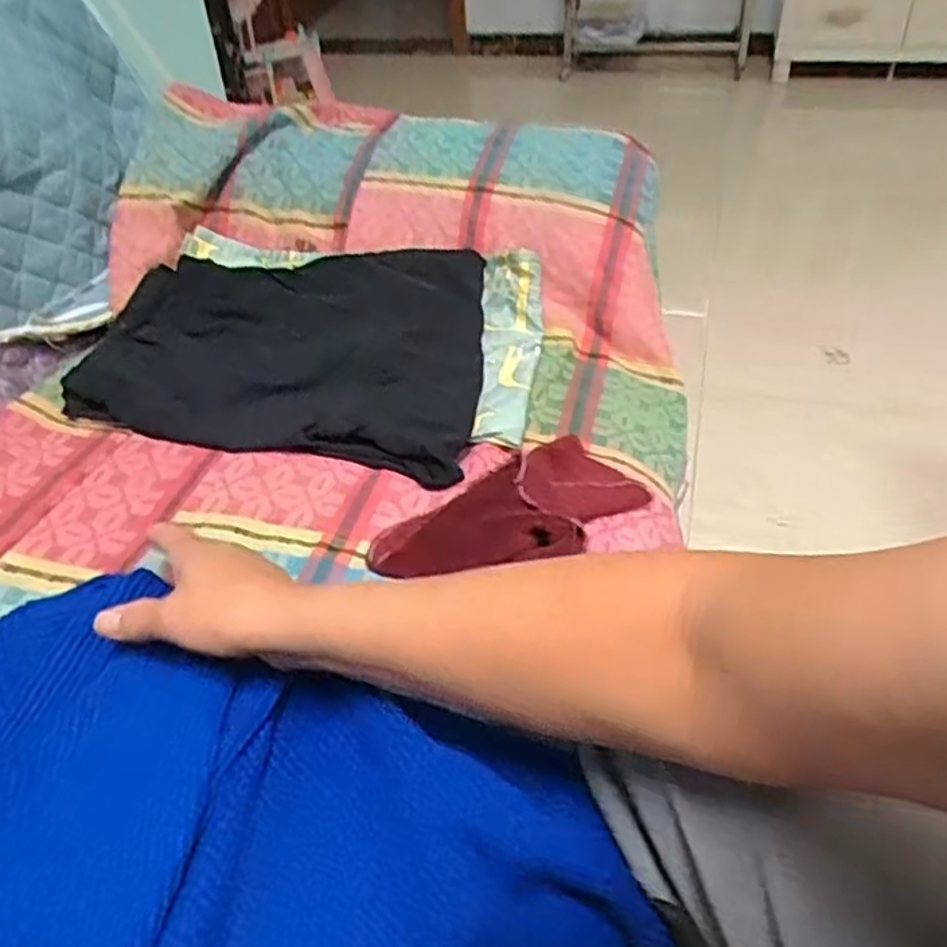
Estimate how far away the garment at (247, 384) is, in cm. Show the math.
Endpoints: (62, 378), (482, 389)
Physical span ≈ 40.2 cm
Span in pixels = √((482 − 62)² + (389 − 378)²) = 420 px
Focal length ≈ 820 px
Distance = focal length × physical span / span in pixels = 820 × 40.2 / 420 = 78.5 cm
